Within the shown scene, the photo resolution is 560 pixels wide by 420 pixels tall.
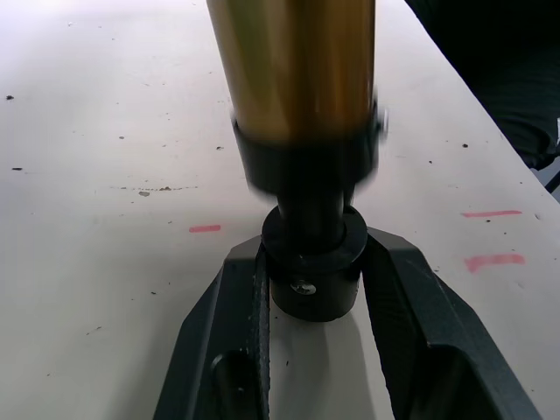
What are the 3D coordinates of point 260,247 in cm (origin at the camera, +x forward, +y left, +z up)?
(8.7, 0.5, -1.0)

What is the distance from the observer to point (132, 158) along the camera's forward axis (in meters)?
0.148

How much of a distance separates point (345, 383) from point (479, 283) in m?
0.057

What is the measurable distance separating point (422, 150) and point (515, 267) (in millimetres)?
63

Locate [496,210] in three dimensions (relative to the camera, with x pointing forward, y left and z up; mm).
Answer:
(133, -84, -1)

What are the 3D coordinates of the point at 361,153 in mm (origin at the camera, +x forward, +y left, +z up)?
(65, -15, 10)

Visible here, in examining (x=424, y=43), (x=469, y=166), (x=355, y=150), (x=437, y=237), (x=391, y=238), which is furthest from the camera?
(x=424, y=43)

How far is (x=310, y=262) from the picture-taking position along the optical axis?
8.2 cm

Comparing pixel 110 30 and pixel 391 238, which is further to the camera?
pixel 110 30

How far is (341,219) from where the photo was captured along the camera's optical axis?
0.266 feet

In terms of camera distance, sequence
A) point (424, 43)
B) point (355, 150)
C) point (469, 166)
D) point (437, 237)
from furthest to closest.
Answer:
point (424, 43) > point (469, 166) > point (437, 237) > point (355, 150)

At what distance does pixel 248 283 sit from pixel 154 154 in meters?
0.101

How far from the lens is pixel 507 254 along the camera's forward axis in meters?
0.120

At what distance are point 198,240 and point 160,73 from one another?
119 mm

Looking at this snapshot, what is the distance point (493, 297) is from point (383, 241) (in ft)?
0.181

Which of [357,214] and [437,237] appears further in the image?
[437,237]

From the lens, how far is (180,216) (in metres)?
0.129

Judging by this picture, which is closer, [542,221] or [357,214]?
[357,214]

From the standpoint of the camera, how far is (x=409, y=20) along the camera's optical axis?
24.3 cm

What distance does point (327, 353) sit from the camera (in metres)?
0.097

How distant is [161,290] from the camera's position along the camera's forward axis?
109 mm

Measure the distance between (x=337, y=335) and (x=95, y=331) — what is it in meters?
0.071

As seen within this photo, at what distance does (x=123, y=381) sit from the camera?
0.092 meters
